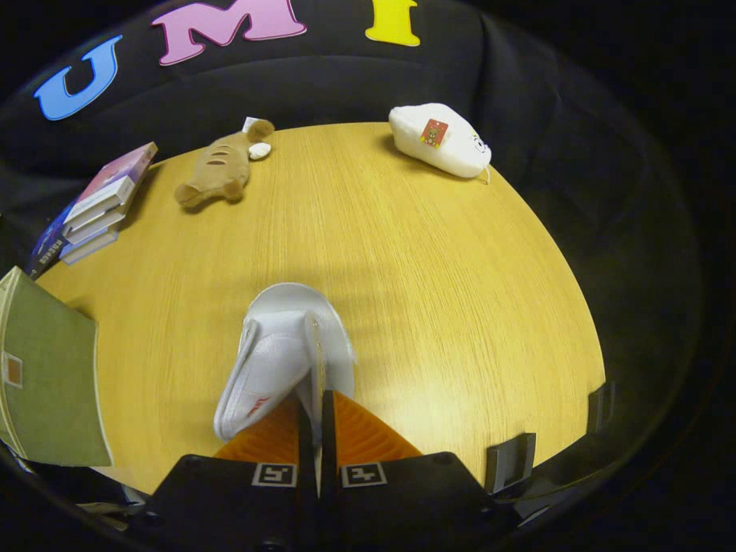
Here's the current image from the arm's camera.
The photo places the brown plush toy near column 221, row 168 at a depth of 338 mm.
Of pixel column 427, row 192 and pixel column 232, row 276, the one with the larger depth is pixel column 427, row 192.
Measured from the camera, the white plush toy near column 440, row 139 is 347 mm away.
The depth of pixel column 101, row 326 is 228 mm.
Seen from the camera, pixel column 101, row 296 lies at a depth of 254 mm.
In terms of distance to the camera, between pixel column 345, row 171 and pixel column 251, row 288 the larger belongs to pixel column 345, row 171.
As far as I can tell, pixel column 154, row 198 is 378 mm from the camera.
